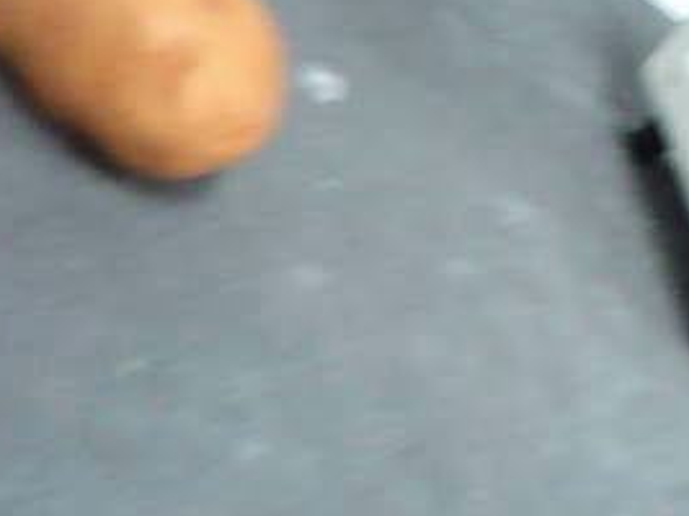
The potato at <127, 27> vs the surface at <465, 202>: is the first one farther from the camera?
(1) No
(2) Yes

1

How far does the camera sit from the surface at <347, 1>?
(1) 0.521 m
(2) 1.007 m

1

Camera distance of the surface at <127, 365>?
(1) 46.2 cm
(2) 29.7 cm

2

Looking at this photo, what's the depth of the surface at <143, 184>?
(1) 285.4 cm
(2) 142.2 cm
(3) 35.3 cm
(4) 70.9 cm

3

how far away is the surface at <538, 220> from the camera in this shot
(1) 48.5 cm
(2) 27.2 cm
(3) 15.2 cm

1

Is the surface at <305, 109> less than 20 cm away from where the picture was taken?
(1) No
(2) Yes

1

